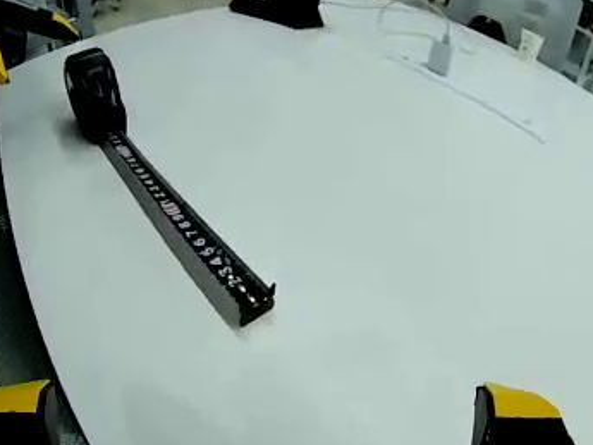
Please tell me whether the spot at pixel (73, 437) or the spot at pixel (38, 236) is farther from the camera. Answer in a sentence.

The spot at pixel (38, 236) is farther.

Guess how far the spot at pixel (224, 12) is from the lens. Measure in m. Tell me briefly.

Looks like 0.602 m.

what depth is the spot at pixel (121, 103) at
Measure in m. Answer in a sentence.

It's about 0.318 m away.

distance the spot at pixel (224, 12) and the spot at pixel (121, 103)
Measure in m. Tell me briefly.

Estimated: 0.402 m.

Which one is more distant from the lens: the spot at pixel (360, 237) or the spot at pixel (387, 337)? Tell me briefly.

Looks like the spot at pixel (360, 237).

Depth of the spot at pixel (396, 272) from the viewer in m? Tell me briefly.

Depth: 0.235 m.

